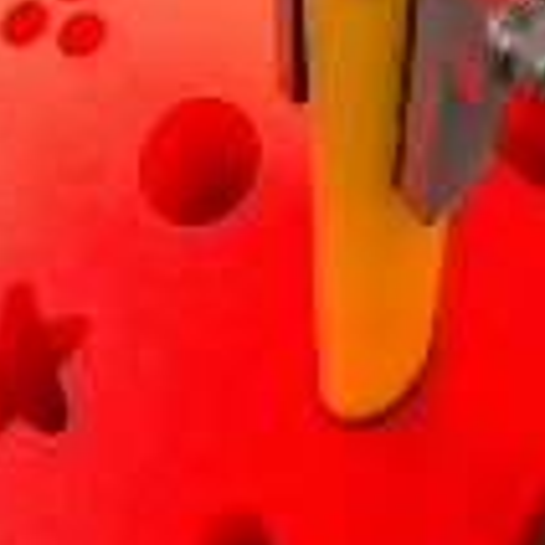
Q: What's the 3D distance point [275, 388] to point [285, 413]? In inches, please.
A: 0.2
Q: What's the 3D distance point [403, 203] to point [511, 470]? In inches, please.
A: 3.1
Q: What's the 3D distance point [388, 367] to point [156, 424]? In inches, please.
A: 2.4
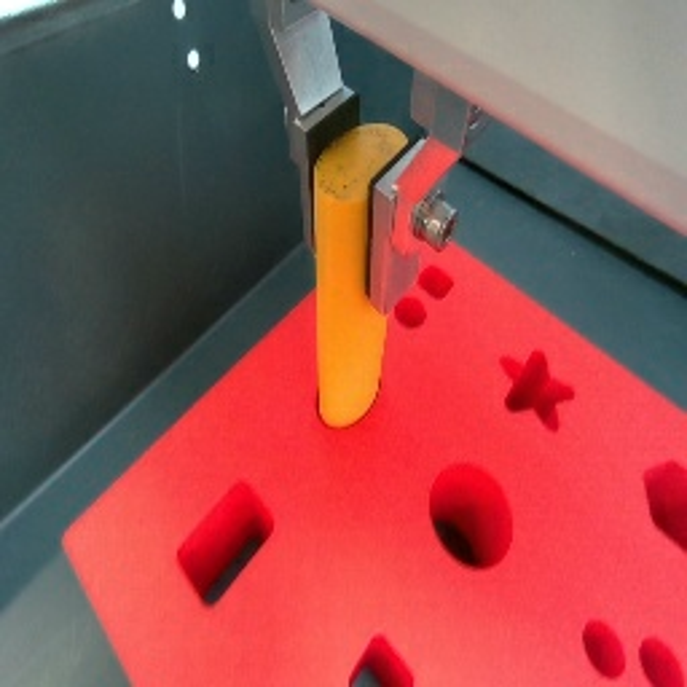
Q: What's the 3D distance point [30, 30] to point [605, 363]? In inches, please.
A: 11.6
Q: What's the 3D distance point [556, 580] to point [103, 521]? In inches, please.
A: 7.1
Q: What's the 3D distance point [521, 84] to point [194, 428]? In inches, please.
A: 6.5
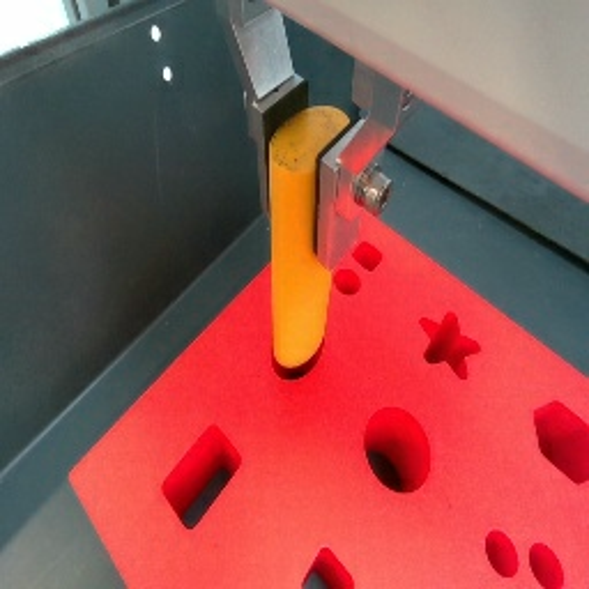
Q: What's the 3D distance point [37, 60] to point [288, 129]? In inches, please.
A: 6.0
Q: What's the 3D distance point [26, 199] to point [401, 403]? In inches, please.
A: 8.8
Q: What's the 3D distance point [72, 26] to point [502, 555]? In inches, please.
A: 11.9
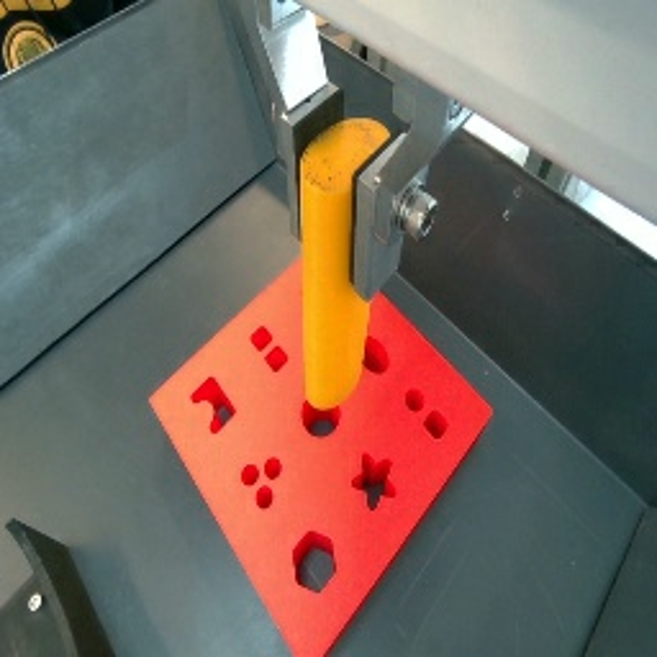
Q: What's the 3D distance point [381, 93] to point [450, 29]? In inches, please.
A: 15.1
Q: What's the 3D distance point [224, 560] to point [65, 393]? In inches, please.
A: 9.1
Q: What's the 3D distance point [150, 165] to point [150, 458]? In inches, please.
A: 10.3
